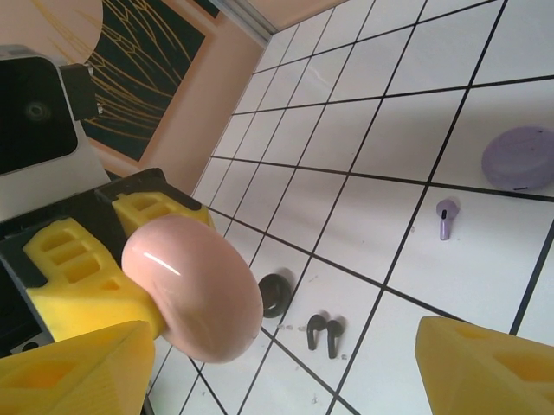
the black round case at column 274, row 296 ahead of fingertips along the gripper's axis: 22.1 cm
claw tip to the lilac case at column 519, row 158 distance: 23.2 cm
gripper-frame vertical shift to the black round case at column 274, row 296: Down: 17.4 cm
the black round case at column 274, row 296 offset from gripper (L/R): Left: 0.5 cm
